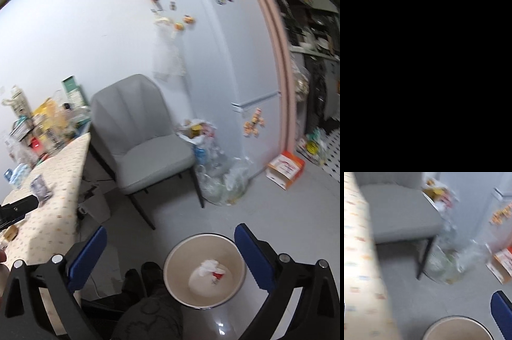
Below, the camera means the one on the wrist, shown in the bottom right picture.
(1) Please compare the point at 416,314 and the point at 353,286 and say which is nearer to the camera.
Solution: The point at 353,286.
(2) which is deeper the grey padded chair near 399,212 or the dotted cream cloth near 363,242
Solution: The grey padded chair.
(3) Determine whether the point at 416,223 or the point at 405,293 is closer to the camera.
Solution: The point at 416,223.
(4) What is the distance between the dotted cream cloth near 363,242 and the grey padded chair near 399,212, measured point to point? (in cm) Roughly is fine.
Solution: Roughly 58 centimeters.
(5) Looking at this photo, what's the depth of the point at 467,278? (in cm) Roughly is fine.
Solution: Roughly 121 centimeters.
(6) Could you estimate how far the point at 433,288 is from the camera? (in cm) Roughly is fine.
Solution: Roughly 109 centimeters.
(7) Can you estimate how far the point at 416,223 is from the point at 467,278? (in cm) Roughly is fine.
Solution: Roughly 62 centimeters.
